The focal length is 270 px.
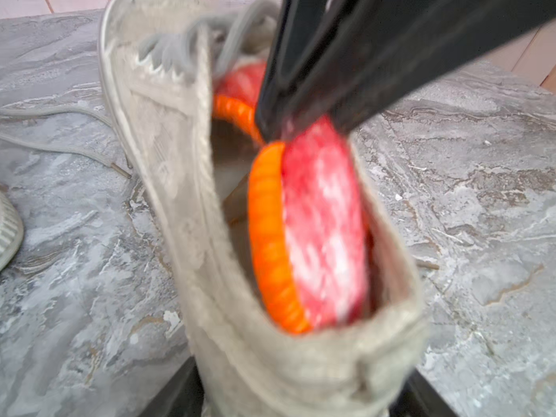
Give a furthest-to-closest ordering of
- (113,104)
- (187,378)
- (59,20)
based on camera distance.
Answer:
1. (59,20)
2. (113,104)
3. (187,378)

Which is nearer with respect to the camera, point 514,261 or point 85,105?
point 514,261

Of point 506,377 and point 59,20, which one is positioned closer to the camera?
point 506,377

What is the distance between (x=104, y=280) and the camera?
0.156 metres

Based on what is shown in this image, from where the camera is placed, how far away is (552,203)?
21.3cm

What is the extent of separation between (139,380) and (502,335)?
0.197 m

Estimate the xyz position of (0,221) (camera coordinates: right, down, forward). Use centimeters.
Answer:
(-15.2, 0.7, 15.6)

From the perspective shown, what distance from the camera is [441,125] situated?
27.0cm

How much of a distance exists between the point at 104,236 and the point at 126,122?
0.317 feet

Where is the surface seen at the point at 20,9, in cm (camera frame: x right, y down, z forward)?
(-32.5, -23.7, 36.4)

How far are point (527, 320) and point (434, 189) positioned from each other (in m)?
0.103

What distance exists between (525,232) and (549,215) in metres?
0.037

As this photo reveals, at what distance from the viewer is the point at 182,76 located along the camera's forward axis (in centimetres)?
9.5

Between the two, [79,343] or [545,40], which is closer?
[79,343]

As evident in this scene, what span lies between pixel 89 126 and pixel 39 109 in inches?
1.93

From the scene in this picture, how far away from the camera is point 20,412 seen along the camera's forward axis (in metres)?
0.120

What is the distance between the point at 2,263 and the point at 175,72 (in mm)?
143

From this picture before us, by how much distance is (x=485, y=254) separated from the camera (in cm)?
17.9

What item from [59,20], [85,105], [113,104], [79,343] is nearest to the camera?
[113,104]

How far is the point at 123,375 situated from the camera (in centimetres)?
12.9

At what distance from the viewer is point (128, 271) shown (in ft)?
0.525

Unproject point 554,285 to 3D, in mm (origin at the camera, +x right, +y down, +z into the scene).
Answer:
(187, 49, 168)

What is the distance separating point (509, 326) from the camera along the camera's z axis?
150 millimetres
